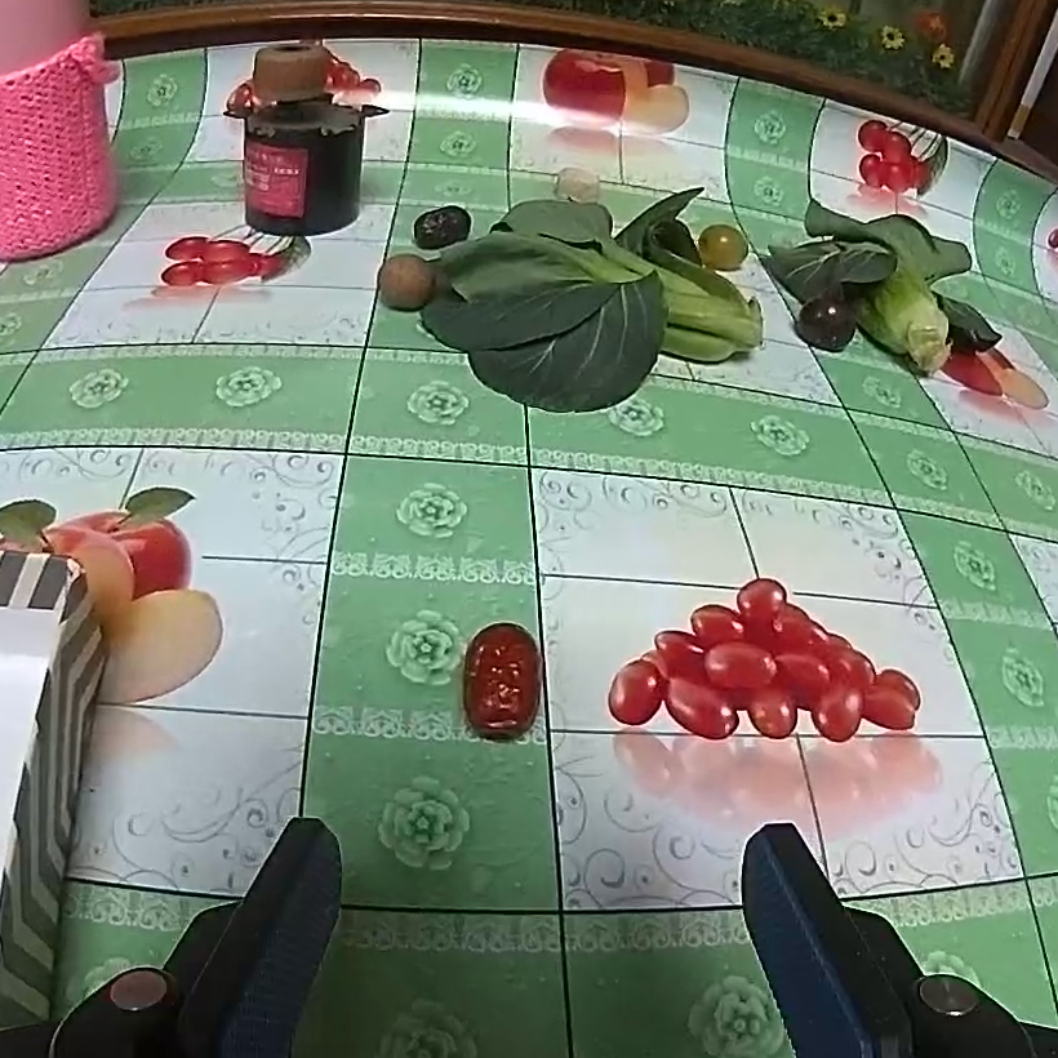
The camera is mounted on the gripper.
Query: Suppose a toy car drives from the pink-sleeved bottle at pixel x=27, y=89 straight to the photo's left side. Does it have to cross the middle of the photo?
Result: No
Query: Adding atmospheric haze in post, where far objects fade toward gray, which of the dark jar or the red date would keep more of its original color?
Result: The red date
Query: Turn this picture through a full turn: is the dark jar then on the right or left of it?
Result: Left
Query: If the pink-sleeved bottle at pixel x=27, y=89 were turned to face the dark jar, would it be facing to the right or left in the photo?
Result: Right
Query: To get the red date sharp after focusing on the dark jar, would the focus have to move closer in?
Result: Yes
